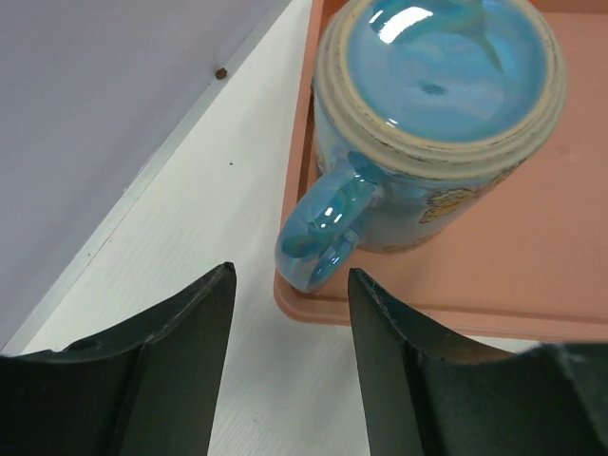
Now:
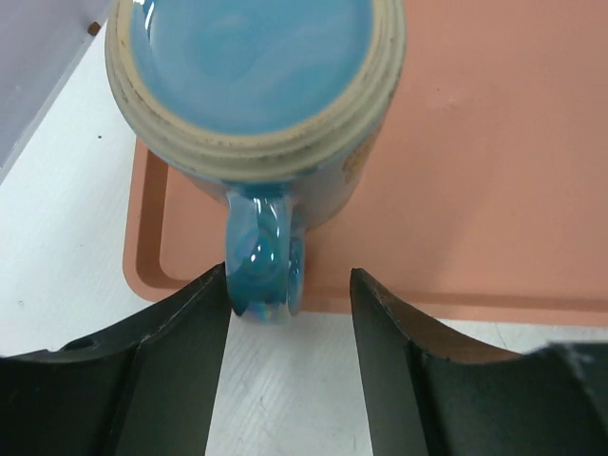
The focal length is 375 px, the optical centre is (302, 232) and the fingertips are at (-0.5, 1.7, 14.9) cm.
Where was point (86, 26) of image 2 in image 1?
[215, 70]
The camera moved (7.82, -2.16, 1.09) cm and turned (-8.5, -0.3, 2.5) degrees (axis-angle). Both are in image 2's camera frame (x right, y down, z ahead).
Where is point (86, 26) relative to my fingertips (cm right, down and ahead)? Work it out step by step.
In image 1: (215, 70)
Lens distortion: small
Corrected for the turn = (215, 70) rotated by (8.5, 0.3, -2.5) degrees = (201, 4)
Shift in x = 201 - 86 = 115 px
Pixels from centre = 201 - 302 = -101 px
Depth = (focal length · move right - pixels from centre · move ahead) / shift = (375 · 7.82 - (-101) · 1.09) / 115 = (2932.5 - (-110.09)) / 115 = 3042.59 / 115 = 26.5 cm
Right of the camera ≈ -15.5 cm
Down from the camera ≈ -14.8 cm
Offset = (right, down, depth) - fingertips = (-15.5, -14.8, 26.5) - (-0.5, 1.7, 14.9) = (-15.0, -16.5, 11.6) cm
Between the fingers? no
